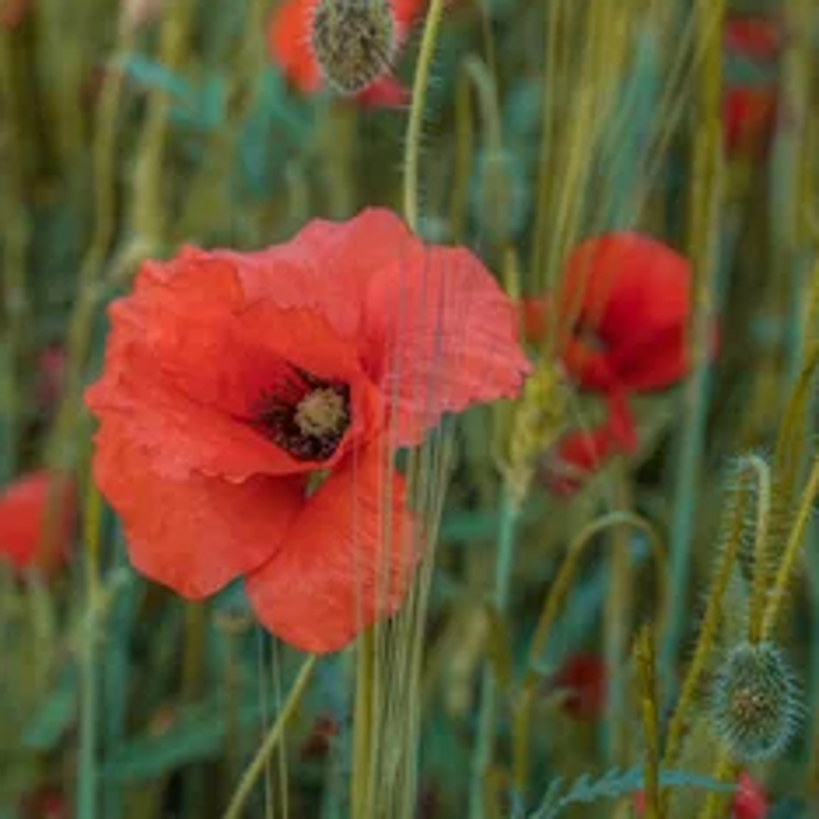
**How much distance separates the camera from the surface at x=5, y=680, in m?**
0.664 metres

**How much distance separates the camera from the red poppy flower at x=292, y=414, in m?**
0.540 metres

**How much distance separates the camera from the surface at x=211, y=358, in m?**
0.513 metres

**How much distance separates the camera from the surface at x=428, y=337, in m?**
0.473 metres

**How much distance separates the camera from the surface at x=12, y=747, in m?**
0.641 metres

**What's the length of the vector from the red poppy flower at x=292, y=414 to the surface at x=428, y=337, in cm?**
7.0 centimetres

